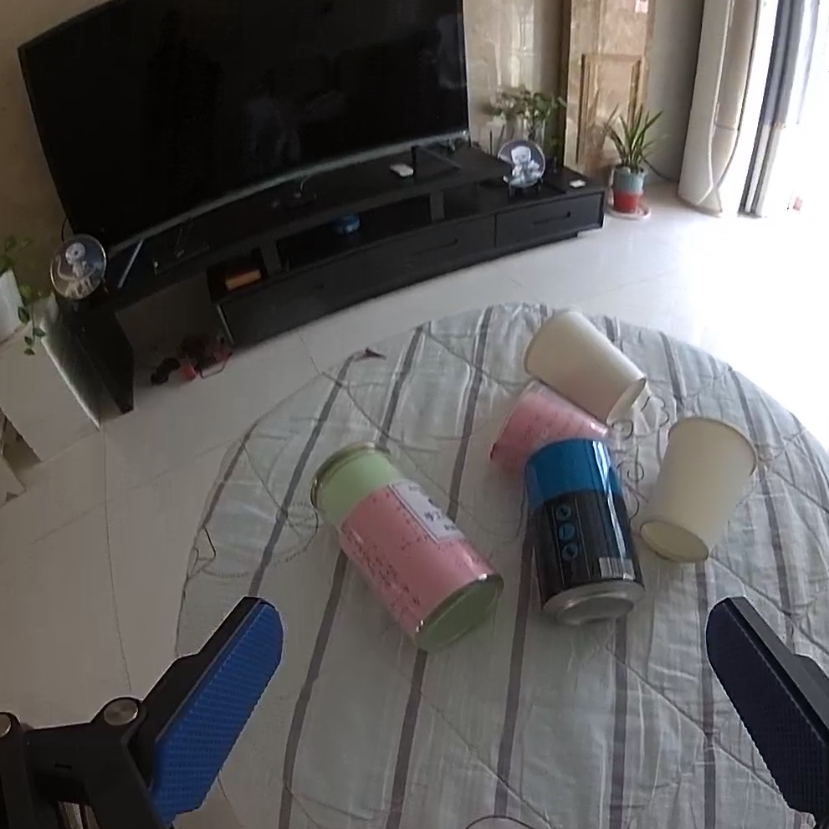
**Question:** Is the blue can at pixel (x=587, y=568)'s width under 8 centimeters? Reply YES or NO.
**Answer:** YES.

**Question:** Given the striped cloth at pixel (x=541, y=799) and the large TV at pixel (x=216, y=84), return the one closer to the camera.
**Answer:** The striped cloth.

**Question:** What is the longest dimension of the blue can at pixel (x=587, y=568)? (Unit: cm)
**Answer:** Approximately 12.2 centimeters.

